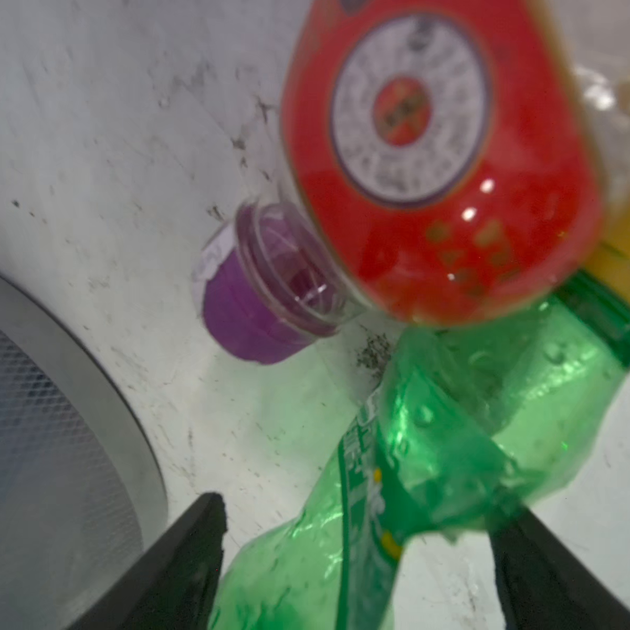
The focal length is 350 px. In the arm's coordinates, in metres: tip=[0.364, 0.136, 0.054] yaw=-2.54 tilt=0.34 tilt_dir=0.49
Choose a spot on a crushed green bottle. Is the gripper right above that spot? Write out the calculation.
Crushed green bottle: pixel (388, 495)
Spot straight below the gripper: (383, 414)
Gap right in the picture ≈ 0.014 m
Gap up in the picture ≈ 0.027 m, after correcting for the viewing angle (in raw pixels, the point is below the landing spot)
Picture right, in the arm's axes = (cos(yaw), sin(yaw)) = (cos(-2.54), sin(-2.54)) = (-0.824, -0.566)
Picture up, in the arm's axes = (-sin(yaw), cos(yaw)) = (0.566, -0.824)
Move = gap right × picture right + gap up × picture up = 0.014 × (-0.824, -0.566) + 0.027 × (0.566, -0.824) = (0.004, -0.030) m
Target = tip + move = (0.364, 0.136) + (0.004, -0.030) = (0.368, 0.106) m
Length of the move = √(0.004² + (-0.030)²) = 0.030 m
Lined up (within 0.02 m)? 0.030 ≥ 0.02, so no
